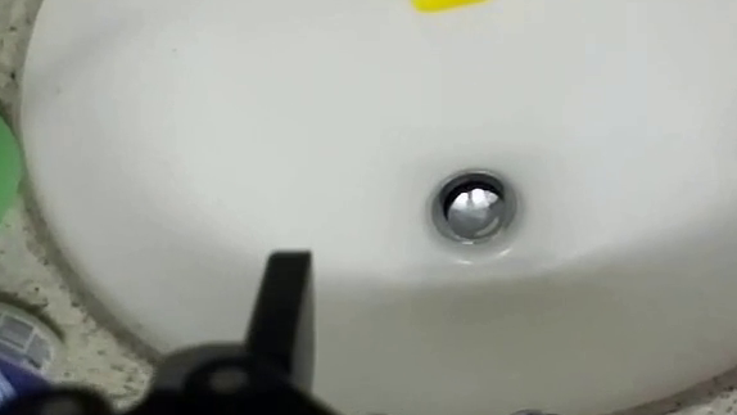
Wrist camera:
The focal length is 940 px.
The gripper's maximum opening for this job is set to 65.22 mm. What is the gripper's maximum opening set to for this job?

The gripper's maximum opening is set to 65.22 mm.

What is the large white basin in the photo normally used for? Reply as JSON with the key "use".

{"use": "washing hands and face"}

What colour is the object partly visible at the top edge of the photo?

The object at the top edge is yellow.

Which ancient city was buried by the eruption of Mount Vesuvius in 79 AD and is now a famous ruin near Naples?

The city was Pompeii.

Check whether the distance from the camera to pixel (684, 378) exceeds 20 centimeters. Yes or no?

yes

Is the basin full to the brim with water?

No, the basin is not full of water.

